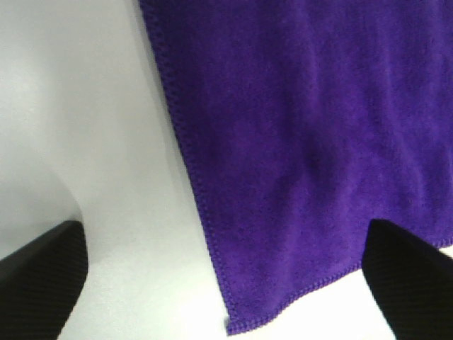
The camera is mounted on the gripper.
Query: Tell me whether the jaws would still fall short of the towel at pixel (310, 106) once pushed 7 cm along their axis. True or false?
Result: False
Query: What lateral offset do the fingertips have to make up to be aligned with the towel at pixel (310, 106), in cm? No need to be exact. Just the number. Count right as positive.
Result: 3
